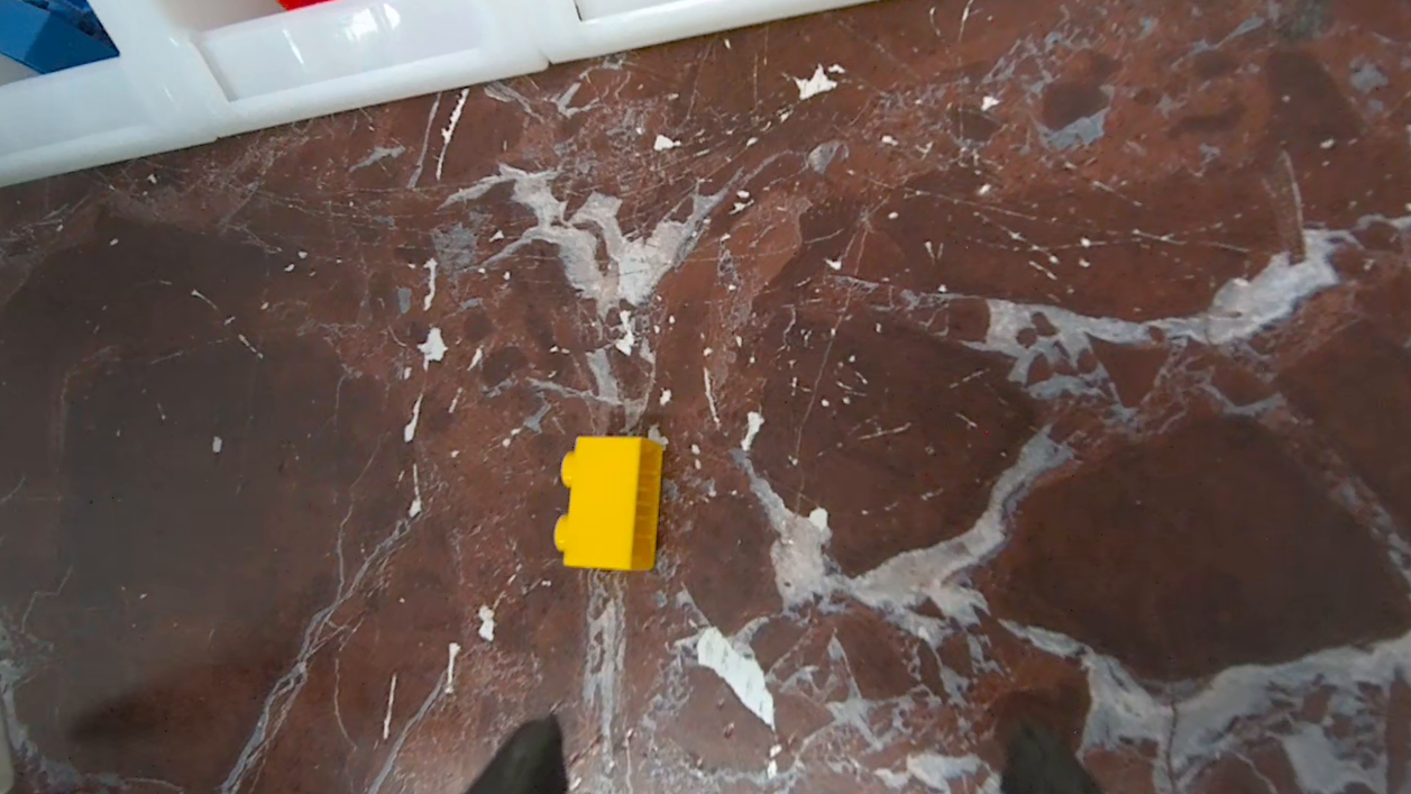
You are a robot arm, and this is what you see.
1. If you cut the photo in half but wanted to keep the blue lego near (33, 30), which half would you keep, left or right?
left
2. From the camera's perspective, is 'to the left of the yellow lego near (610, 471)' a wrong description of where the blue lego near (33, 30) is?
no
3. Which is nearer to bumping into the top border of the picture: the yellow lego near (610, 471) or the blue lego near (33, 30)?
the blue lego
